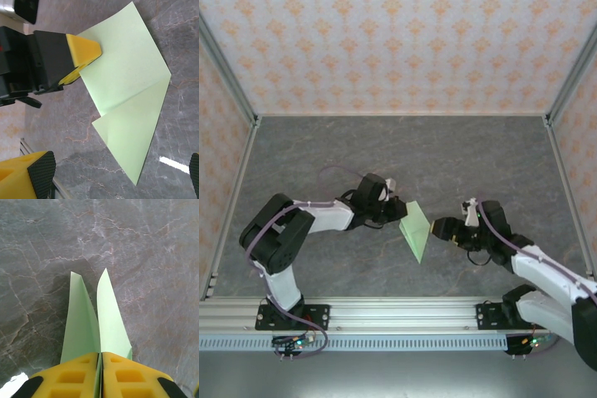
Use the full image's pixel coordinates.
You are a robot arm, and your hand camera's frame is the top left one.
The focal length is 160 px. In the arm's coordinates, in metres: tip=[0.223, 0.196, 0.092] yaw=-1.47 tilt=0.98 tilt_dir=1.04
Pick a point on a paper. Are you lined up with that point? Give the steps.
Paper: at (128, 99)
Where the gripper would land if lowered straight down: (189, 141)
Error right in the image ≈ -0.064 m
Error up in the image ≈ 0.040 m
Image right, in the arm's axes = (cos(yaw), sin(yaw)) = (cos(-1.47), sin(-1.47)) = (0.101, -0.995)
Image up, in the arm's axes = (-sin(yaw), cos(yaw)) = (0.995, 0.101)
Move = error right * image right + error up * image up = -0.064 * (0.101, -0.995) + 0.040 * (0.995, 0.101) = (0.033, 0.068) m
Goal = tip + move = (0.223, 0.196) + (0.033, 0.068) = (0.256, 0.264) m
Distance to move = sqrt(0.033^2 + 0.068^2) = 0.076 m
Lined up (within 0.02 m)? 0.076 >= 0.02, so no
